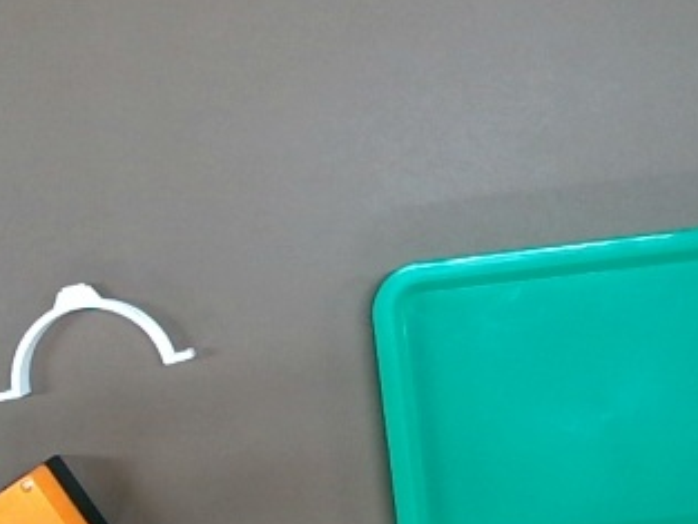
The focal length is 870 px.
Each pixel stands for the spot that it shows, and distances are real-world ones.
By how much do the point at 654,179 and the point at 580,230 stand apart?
0.065m

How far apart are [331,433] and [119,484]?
167mm

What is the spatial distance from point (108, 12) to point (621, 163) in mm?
394

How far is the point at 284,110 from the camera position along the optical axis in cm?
64.2

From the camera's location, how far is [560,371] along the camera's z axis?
64.4cm

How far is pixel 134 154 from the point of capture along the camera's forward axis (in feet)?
2.105

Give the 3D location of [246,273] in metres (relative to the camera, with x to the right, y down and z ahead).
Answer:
(-0.077, 0.009, 0.644)

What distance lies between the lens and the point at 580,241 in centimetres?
64.4

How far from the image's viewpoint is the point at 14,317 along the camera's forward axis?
2.110ft

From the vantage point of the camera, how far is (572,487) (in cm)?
64.6

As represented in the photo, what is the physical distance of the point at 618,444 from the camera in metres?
0.645

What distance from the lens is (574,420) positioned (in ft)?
2.115

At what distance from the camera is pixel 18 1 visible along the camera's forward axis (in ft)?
2.097

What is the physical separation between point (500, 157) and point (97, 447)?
1.224 feet

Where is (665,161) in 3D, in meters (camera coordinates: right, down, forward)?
(0.232, -0.073, 0.644)

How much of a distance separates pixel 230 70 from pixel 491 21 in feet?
0.637

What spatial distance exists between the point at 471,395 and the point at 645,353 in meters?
0.133

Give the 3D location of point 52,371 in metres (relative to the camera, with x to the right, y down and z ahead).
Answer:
(-0.225, 0.083, 0.644)
